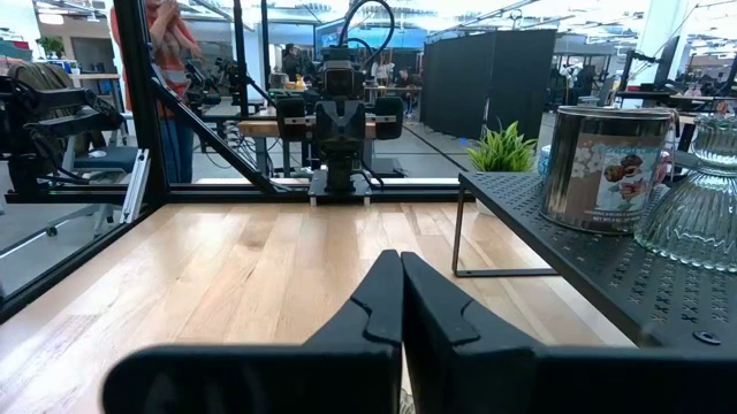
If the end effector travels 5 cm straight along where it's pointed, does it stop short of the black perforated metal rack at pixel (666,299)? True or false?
True
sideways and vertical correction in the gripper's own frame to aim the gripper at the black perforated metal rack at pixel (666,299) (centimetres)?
Right: 15.1 cm / down: 6.2 cm
